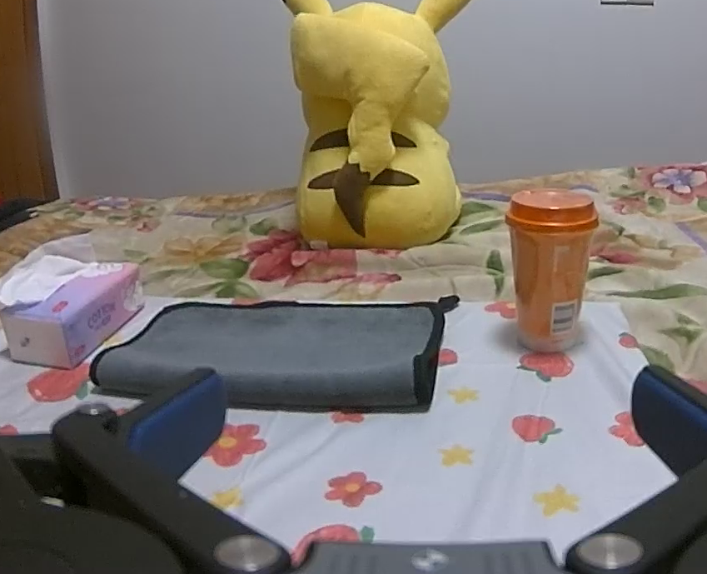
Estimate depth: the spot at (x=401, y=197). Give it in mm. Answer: 841
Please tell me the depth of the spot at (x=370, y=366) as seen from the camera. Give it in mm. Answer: 491
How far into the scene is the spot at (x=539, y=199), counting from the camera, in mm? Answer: 515
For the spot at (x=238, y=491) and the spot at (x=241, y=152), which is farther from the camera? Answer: spot at (x=241, y=152)
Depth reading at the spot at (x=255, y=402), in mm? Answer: 491
